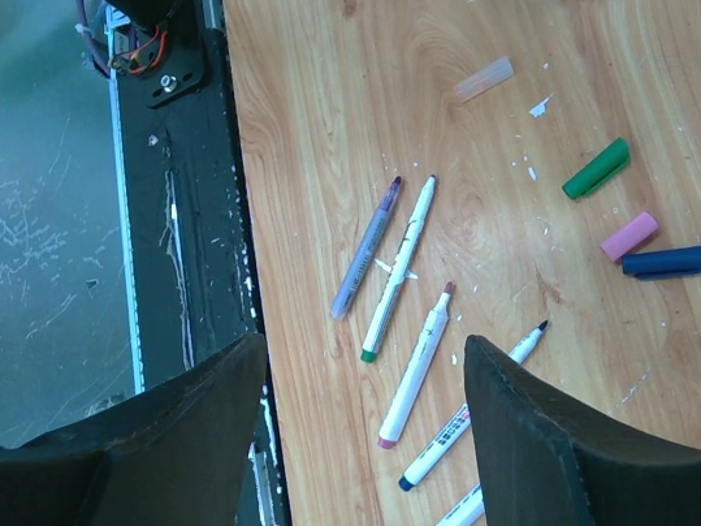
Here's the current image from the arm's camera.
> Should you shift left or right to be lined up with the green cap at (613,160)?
Right!
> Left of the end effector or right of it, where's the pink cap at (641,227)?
Easy: right.
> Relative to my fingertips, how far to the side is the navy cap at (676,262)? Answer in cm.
It's 16.1 cm to the right.
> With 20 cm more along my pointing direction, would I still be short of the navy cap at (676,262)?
No.
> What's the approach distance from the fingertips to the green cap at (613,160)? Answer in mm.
About 157 mm.
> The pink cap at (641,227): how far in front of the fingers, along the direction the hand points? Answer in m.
Something like 0.120 m.
